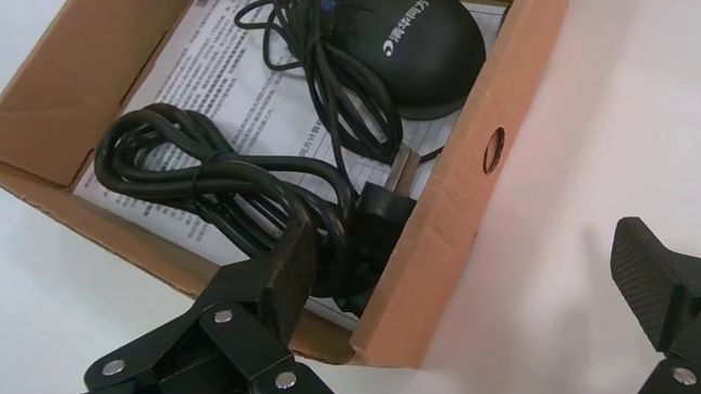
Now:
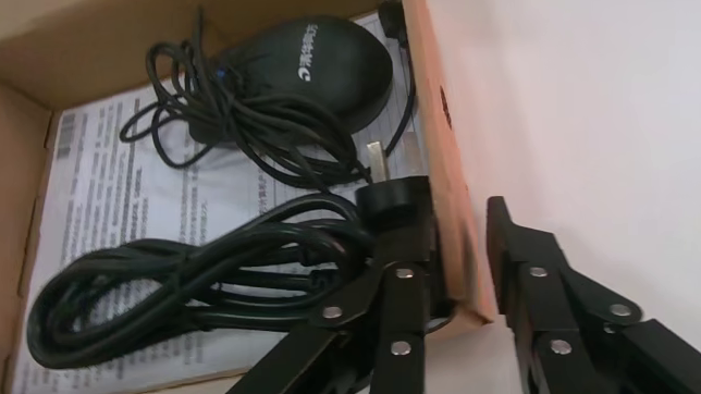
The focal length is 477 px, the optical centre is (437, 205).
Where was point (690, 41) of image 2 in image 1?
out of view
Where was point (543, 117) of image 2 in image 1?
[629, 95]
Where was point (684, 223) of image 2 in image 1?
out of view
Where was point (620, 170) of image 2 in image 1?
out of view
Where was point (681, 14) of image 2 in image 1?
out of view
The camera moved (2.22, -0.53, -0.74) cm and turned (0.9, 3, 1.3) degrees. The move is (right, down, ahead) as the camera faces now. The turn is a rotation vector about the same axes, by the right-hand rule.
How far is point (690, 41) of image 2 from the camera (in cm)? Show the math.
Same point in image 1: out of view, so can't triangulate
Depth ≈ 20.5 cm
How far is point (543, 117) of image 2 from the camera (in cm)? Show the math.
Same point in image 1: (629, 95)
Lens distortion: small
With the camera's turn undone = (629, 95) rotated by (-0.9, -3, -1.3) degrees = (598, 101)
Shift in x = 598 − 543 = 55 px
Pixels from centre = 598 − 437 = 161 px
Depth = (focal length × move right − pixels from centre × move ahead) / shift = (477 × 2.22 − 161 × (-0.74)) / 55 = (1058.94 − (-119.14)) / 55 = 1178.08 / 55 = 21.4 cm
